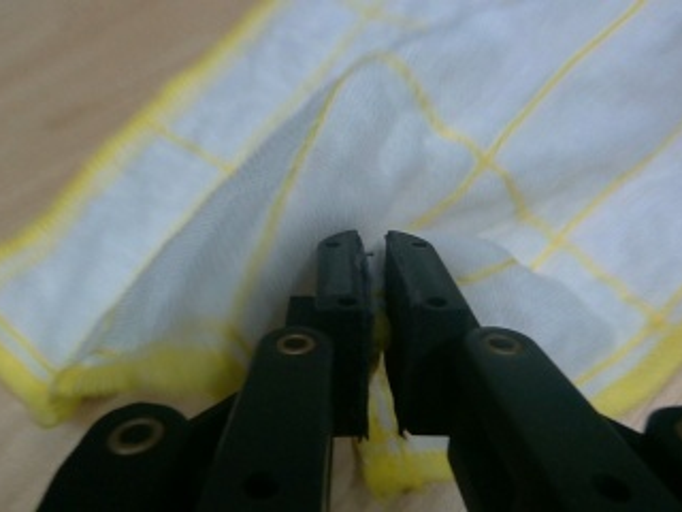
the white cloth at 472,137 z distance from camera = 15.1 cm.
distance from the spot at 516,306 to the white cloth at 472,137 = 6.1 cm.
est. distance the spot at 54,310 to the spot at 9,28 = 15.5 cm.
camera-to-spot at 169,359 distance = 10.9 cm.
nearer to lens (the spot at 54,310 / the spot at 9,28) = The spot at 54,310.
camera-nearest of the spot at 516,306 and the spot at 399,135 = The spot at 516,306.
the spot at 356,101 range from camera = 13.4 cm.
